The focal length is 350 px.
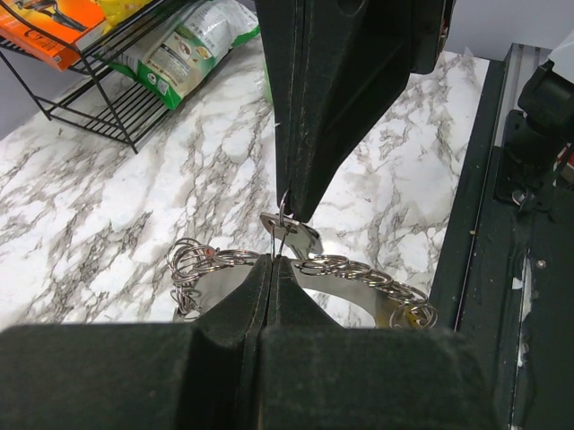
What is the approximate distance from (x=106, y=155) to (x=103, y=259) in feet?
0.63

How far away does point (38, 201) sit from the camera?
504 mm

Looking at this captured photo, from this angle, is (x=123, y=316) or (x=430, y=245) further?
(x=430, y=245)

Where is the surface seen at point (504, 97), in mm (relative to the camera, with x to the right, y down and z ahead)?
(373, -212, 603)

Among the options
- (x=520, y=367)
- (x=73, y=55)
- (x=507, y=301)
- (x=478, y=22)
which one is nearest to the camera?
(x=520, y=367)

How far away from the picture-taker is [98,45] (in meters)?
0.45

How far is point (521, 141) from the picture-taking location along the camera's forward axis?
1.613ft

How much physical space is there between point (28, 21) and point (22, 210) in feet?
0.81

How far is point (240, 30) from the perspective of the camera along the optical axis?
62.0cm

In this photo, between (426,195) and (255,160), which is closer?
(426,195)

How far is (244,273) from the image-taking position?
16.1 centimetres

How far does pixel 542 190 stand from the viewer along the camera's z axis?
477 millimetres

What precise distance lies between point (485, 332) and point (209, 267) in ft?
1.15

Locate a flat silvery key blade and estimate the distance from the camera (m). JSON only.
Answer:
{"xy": [293, 235], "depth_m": 0.148}

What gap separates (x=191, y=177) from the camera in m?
0.52

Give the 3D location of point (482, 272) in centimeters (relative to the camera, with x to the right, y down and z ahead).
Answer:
(23.4, 6.5, 42.4)

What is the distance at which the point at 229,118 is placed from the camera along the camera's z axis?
59.1 cm

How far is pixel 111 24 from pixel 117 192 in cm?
22.0
